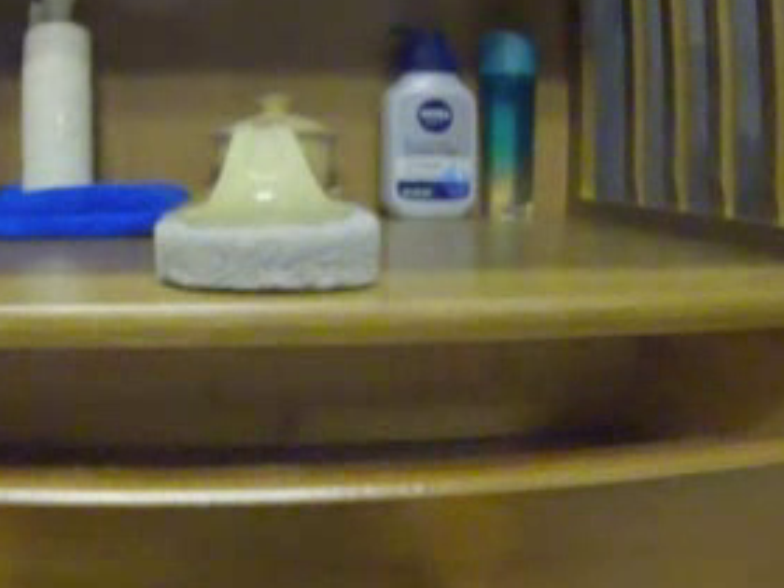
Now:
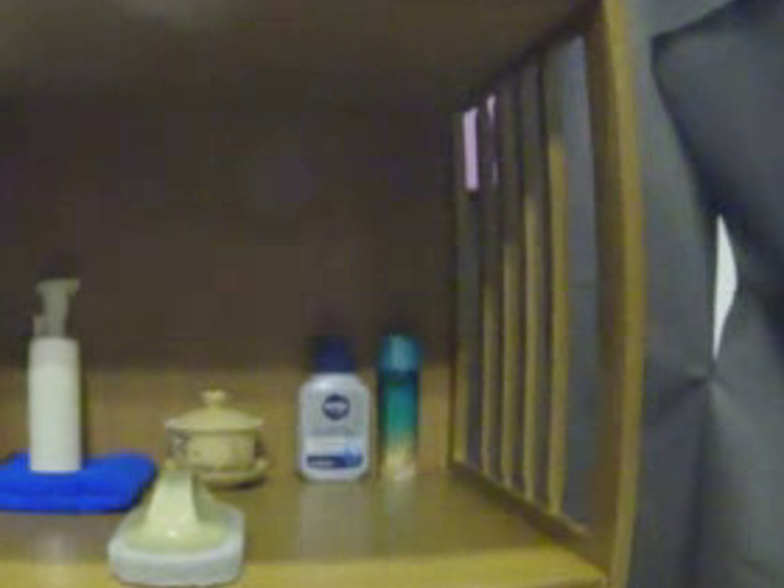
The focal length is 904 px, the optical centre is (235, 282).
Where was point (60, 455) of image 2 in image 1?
[63, 170]
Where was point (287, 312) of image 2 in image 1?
[357, 20]
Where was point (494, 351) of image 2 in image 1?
[651, 40]
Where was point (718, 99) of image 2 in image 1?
out of view
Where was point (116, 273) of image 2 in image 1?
out of view
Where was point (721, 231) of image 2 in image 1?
out of view
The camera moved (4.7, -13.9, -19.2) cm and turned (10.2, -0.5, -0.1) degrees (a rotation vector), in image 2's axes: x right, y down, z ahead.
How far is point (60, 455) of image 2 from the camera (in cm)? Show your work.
Match in image 1: (63, 170)
Lens distortion: too large to triangulate
Estimated depth ~ 74.1 cm
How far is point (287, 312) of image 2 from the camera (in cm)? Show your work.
Match in image 1: (357, 20)
Lens distortion: too large to triangulate
Estimated depth ~ 80.1 cm
